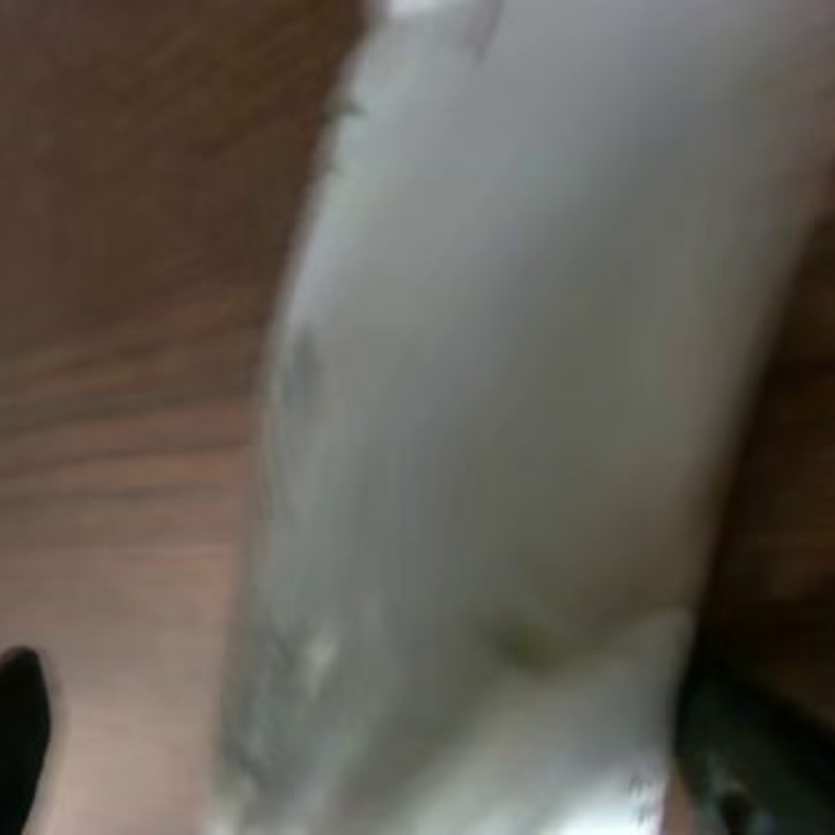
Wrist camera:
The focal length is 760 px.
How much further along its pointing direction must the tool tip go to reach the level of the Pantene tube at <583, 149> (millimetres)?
12 mm from the fingertips.
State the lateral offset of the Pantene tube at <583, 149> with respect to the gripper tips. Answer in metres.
That's 0.023 m right.
